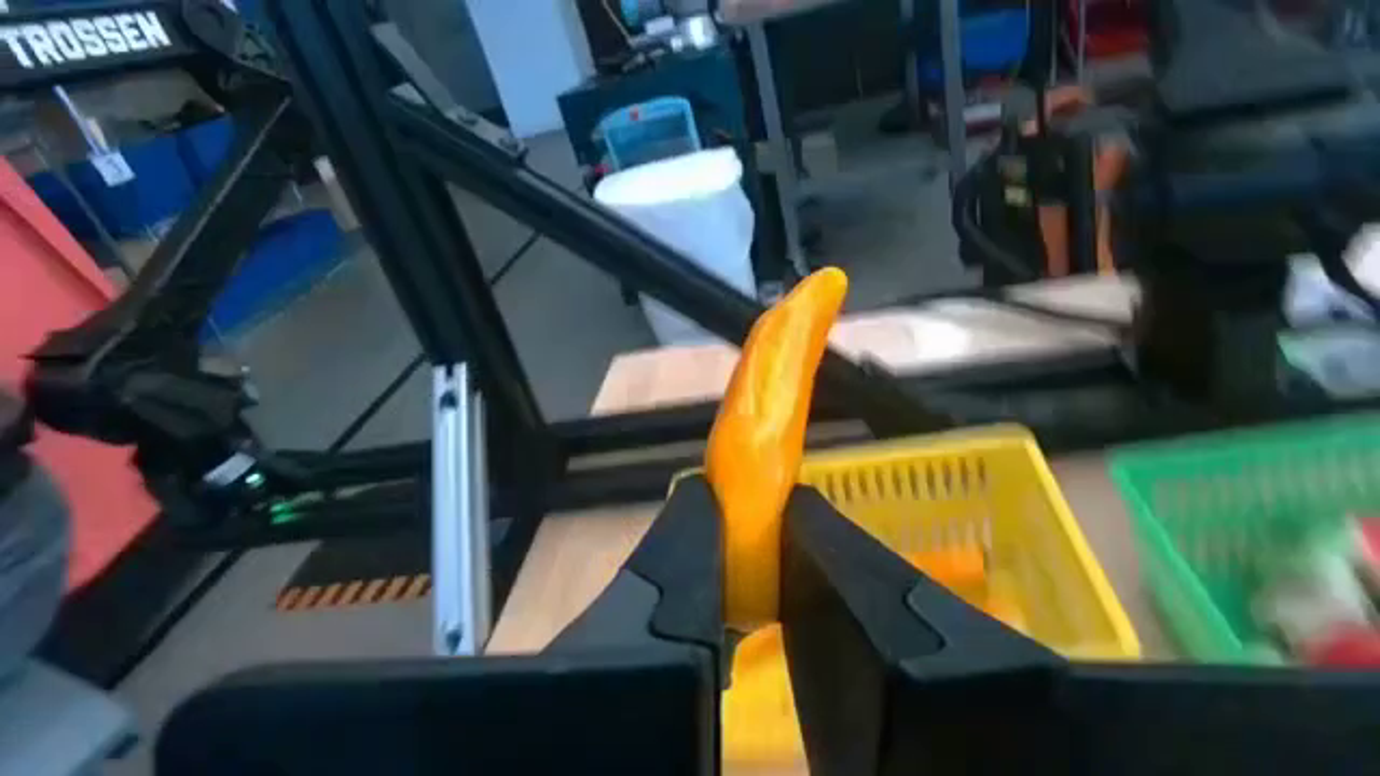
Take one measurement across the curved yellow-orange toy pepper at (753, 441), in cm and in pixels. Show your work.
True size ≈ 1.4 cm
Endpoints: (712, 433), (803, 452)
Apparent size = √((803 − 712)² + (452 − 433)²) = 93 px
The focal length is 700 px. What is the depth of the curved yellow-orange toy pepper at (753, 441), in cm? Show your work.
Distance = focal length × true size / apparent size = 700 × 1.4 / 93 = 10.5 cm
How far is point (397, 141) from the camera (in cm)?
30.3
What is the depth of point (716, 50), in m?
2.093
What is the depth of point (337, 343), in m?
3.258
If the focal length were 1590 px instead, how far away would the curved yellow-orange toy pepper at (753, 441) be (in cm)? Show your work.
Distance = focal length × true size / apparent size = 1590 × 1.4 / 93 = 23.9 cm
